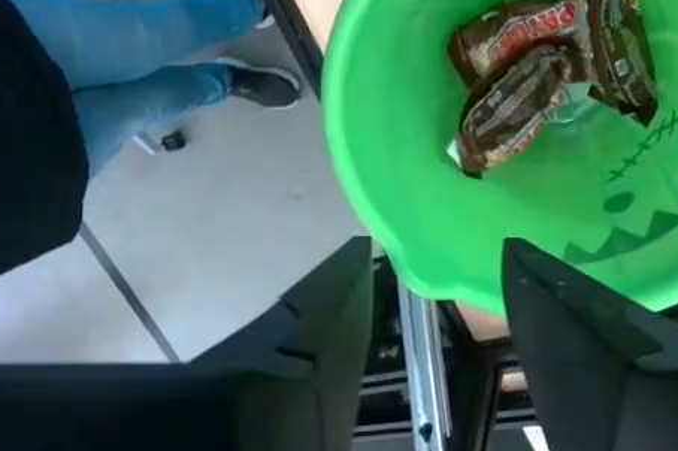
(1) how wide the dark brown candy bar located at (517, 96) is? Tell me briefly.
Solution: Looks like 41 mm.
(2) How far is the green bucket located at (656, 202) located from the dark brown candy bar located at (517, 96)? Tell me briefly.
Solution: Somewhere around 89 mm.
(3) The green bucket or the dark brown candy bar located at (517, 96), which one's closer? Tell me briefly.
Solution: The green bucket.
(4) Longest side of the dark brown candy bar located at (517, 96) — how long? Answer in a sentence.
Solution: It measures roughly 82 mm.
